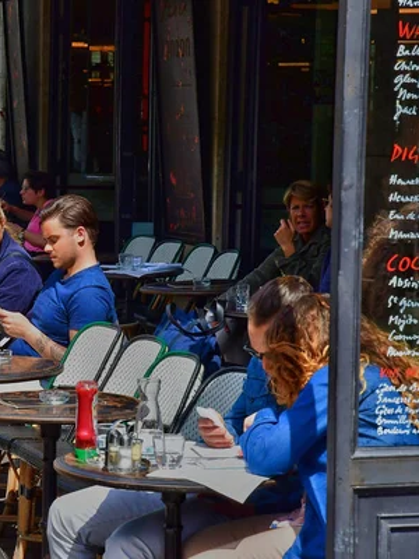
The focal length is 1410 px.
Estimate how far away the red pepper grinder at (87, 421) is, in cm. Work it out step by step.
Opposite edges: (86, 381), (86, 462)
Real size: about 25.9 cm
Size in pixels = 462 - 381 = 81 px
Distance from the camera = focal length * real size / size in pixels = 1410 * 25.9 / 81 = 450.9 cm
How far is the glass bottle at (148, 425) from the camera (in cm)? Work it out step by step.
Opposite edges: (150, 376), (150, 462)
Real size: about 26.6 cm
Size in pixels = 462 - 376 = 86 px
Distance from the camera = focal length * real size / size in pixels = 1410 * 26.6 / 86 = 436.1 cm
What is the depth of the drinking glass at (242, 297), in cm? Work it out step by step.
Opposite edges: (240, 282), (243, 314)
Real size: about 17.7 cm
Size in pixels = sqrt((243 - 240)^2 + (314 - 282)^2) = 32 px
Distance from the camera = focal length * real size / size in pixels = 1410 * 17.7 / 32 = 779.9 cm
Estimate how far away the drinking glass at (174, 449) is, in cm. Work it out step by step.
Opposite edges: (174, 434), (174, 468)
Real size: about 10.2 cm
Size in pixels = 468 - 434 = 34 px
Distance from the camera = focal length * real size / size in pixels = 1410 * 10.2 / 34 = 423.0 cm
